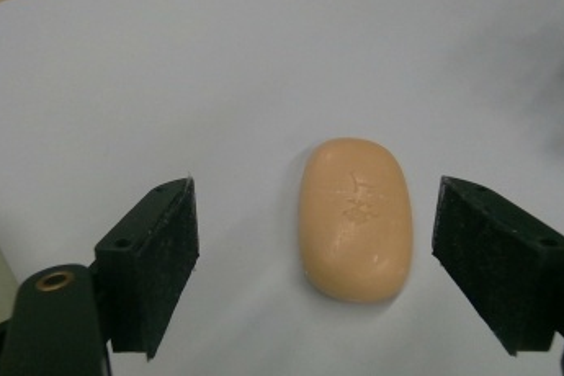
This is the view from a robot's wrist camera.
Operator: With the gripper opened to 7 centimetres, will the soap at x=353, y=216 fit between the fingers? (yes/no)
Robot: Yes.
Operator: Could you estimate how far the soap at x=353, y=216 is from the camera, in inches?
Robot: About 6.7 inches.
